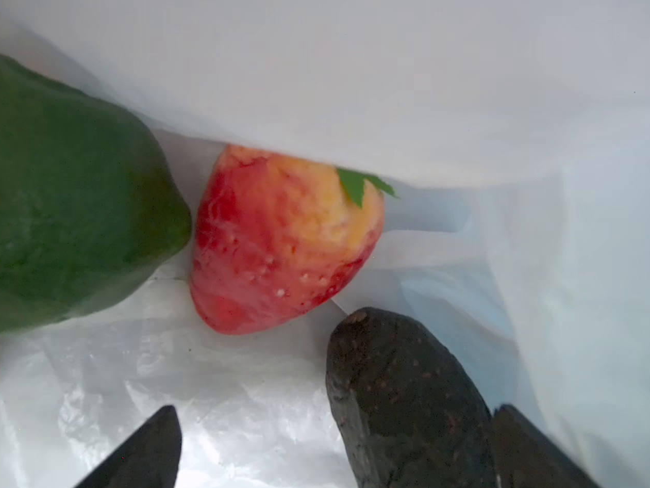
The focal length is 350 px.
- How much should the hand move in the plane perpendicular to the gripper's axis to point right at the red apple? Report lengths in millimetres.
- Left by 15 millimeters, up by 36 millimeters.
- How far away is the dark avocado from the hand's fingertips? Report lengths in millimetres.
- 28 millimeters.
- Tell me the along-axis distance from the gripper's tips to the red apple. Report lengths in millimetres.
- 25 millimeters.
